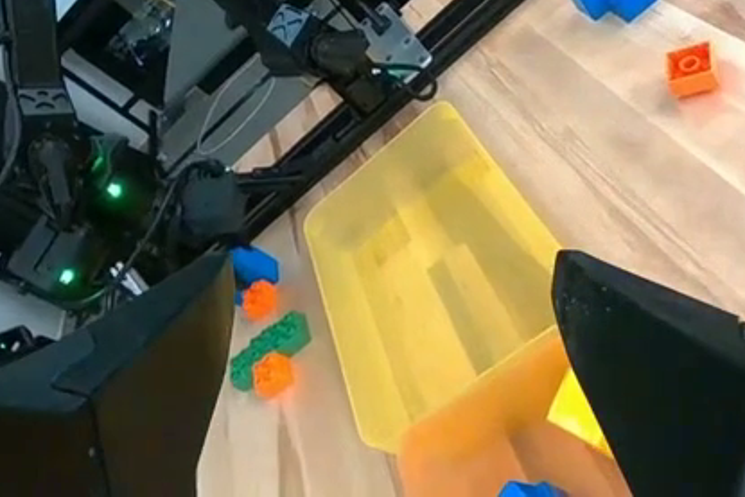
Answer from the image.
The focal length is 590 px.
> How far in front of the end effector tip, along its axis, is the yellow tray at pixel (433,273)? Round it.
about 36 centimeters
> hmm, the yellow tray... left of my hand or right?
right
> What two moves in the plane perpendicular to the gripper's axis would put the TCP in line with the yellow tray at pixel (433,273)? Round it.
7 centimeters right, then 21 centimeters down
